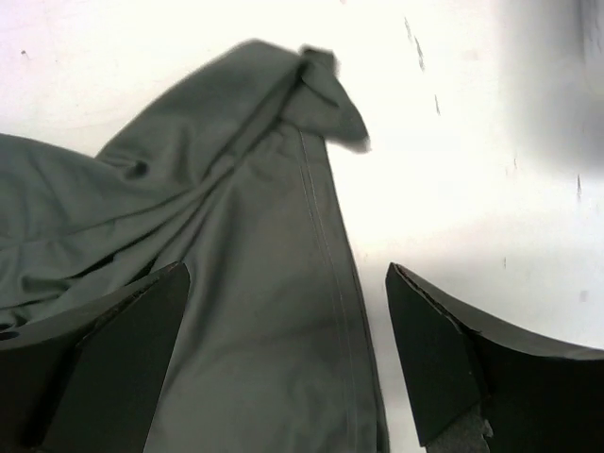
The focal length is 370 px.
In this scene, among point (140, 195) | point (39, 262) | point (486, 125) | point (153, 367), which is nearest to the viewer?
point (153, 367)

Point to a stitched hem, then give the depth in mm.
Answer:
[324,235], 264 mm

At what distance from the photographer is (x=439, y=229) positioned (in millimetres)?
251

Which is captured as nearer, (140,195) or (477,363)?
(477,363)

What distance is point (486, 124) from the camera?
243 millimetres

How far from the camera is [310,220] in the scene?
0.870ft

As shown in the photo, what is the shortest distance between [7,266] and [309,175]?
26.5 centimetres

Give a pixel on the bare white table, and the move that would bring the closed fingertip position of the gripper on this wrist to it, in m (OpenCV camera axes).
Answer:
(471, 189), offset (0.120, -0.045, 0.097)

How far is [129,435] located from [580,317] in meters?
0.265

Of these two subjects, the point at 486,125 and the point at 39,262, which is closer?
the point at 486,125

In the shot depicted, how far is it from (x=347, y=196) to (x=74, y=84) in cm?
24.0

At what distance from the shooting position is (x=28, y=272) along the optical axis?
0.289 meters

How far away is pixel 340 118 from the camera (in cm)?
25.7

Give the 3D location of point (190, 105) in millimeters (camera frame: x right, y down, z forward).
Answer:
(-83, -94, 273)

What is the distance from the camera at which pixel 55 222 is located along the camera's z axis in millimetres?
293

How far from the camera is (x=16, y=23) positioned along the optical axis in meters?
0.304

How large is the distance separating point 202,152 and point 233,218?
54 mm

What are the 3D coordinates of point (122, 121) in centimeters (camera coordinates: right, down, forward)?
(-14.3, -8.8, 29.1)

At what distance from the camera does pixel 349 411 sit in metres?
0.266
